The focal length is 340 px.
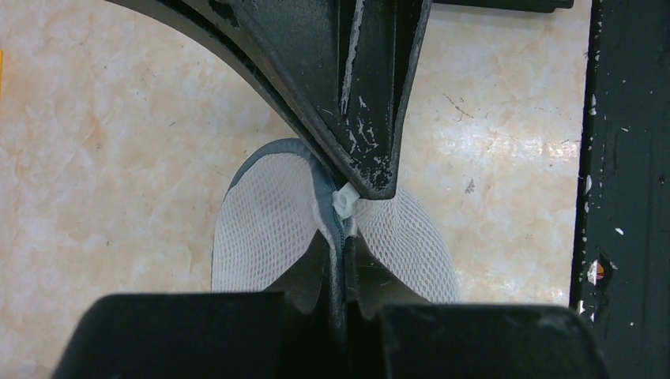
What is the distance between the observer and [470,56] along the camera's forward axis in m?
0.292

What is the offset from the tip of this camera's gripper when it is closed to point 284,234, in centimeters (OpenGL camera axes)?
(-3.0, -0.5, -3.5)

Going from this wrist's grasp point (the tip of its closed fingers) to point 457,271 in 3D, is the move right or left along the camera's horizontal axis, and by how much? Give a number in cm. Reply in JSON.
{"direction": "right", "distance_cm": 9.1}

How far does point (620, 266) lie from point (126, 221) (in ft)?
1.364

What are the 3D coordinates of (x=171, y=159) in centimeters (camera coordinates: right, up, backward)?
(-16.3, 2.9, -32.7)

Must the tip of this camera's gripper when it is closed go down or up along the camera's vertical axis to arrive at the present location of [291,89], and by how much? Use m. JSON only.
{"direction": "up", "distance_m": 0.050}

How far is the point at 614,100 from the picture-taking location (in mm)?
264

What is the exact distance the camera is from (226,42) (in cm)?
10.9

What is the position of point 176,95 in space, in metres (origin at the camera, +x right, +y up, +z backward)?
(-0.164, 0.093, -0.339)

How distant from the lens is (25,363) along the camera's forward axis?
0.318 m

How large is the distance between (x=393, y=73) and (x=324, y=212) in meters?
0.056

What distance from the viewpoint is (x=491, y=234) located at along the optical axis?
0.265m

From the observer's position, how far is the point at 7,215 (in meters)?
0.351

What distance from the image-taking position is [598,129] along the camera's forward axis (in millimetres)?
263

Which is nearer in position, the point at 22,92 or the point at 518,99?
the point at 518,99

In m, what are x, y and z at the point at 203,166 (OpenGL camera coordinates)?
(-0.129, 0.022, -0.320)

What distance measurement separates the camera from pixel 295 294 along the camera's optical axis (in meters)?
0.076

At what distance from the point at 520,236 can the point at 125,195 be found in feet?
1.168

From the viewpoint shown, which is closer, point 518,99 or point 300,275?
point 300,275

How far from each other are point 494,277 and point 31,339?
1.386 ft

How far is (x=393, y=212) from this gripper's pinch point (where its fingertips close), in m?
0.028

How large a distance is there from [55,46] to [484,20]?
1.488 feet

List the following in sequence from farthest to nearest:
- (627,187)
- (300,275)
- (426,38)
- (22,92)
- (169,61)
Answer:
(22,92) → (169,61) → (426,38) → (627,187) → (300,275)

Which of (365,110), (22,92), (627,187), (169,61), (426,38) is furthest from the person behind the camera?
(22,92)

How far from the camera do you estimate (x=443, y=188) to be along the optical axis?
277 millimetres

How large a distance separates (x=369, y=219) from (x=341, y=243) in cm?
3.3

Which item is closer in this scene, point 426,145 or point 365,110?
point 365,110
